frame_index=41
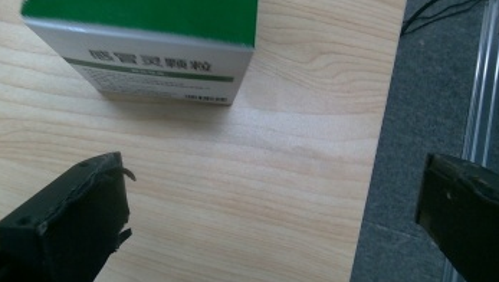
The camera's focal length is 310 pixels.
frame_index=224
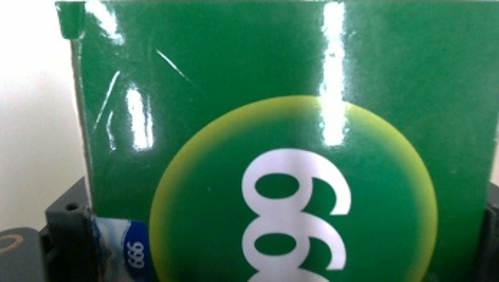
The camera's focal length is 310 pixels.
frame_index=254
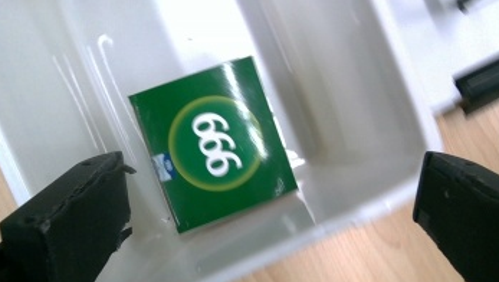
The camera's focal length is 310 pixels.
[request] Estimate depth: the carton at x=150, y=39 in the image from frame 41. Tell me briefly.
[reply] About 10.5 centimeters from the camera.
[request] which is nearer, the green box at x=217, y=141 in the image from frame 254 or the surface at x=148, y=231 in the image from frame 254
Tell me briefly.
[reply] The green box at x=217, y=141 in the image from frame 254.
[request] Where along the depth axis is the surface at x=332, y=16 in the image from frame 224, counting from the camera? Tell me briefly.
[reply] Depth: 5.1 centimeters.
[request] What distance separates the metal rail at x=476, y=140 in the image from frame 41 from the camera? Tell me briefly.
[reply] Maybe 90.2 centimeters.
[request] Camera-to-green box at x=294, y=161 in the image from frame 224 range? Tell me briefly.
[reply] Close to 5.7 centimeters.
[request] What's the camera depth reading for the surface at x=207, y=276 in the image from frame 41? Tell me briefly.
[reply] 16.8 centimeters, roughly.
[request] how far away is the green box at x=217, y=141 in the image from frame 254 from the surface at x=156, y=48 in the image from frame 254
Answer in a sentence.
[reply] I'd say 10.6 centimeters.
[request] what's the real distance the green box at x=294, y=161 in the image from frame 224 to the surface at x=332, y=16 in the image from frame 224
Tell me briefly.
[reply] Estimated: 2.5 centimeters.
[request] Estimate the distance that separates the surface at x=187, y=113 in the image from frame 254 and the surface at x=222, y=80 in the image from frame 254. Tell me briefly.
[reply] ~3.0 centimeters
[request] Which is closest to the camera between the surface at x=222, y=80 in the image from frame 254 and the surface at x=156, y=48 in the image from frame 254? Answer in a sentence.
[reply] The surface at x=222, y=80 in the image from frame 254 is closest.
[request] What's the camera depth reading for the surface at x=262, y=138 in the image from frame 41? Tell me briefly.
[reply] About 18.2 centimeters from the camera.
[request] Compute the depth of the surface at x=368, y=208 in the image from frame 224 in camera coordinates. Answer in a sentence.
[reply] It's about 6.0 centimeters away.
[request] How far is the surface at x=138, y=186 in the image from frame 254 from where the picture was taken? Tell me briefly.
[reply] Estimated at 24.7 centimeters.
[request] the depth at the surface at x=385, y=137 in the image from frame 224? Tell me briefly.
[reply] About 5.6 centimeters from the camera.
